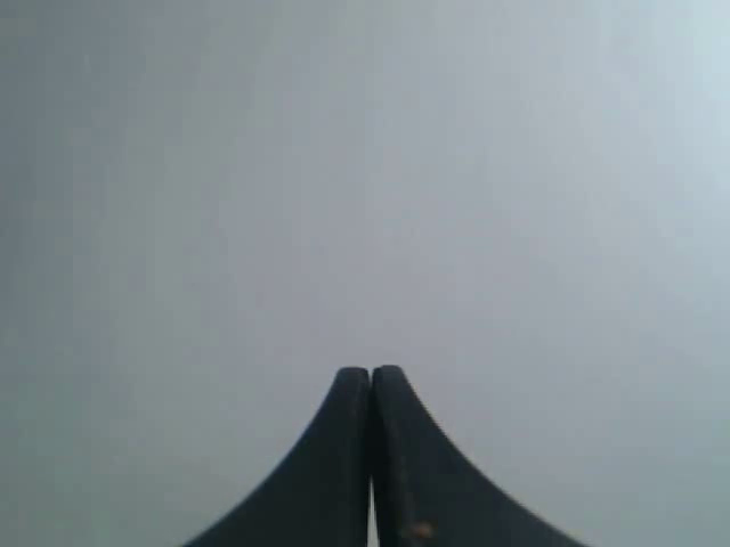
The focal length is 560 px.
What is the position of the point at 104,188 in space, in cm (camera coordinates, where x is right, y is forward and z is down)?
(-23.3, 50.9, -5.7)

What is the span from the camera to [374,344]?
49.2cm

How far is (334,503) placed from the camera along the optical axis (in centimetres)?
7.0

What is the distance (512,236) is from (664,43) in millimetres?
200

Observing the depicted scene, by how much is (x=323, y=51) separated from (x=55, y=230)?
29.0cm

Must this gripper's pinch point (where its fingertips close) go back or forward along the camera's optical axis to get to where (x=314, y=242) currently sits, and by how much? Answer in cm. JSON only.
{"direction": "forward", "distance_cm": 37.6}

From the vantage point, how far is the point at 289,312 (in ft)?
1.632

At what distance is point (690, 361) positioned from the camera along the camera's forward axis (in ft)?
1.542

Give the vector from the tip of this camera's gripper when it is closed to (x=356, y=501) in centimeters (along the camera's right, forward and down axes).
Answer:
(-0.2, -4.8, -0.2)

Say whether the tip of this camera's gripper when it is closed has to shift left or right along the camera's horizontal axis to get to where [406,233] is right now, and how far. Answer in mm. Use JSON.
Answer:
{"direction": "right", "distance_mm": 36}

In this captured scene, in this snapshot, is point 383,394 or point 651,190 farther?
point 651,190

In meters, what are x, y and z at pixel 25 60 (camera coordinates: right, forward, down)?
(-0.304, 0.511, -0.172)

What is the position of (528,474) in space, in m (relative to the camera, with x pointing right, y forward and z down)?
(0.140, 0.481, 0.189)

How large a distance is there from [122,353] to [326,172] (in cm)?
24.6

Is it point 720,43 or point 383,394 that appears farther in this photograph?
point 720,43

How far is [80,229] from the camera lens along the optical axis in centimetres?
51.1

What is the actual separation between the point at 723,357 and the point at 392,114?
34.2cm

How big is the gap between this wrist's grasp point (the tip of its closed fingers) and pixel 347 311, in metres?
0.375

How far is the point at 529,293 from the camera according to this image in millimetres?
481

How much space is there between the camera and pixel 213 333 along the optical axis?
1.649ft

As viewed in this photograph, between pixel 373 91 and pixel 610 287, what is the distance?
10.32 inches

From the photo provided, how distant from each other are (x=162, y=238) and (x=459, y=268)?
26.5cm

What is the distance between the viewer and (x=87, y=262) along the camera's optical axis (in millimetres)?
511

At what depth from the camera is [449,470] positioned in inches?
3.06
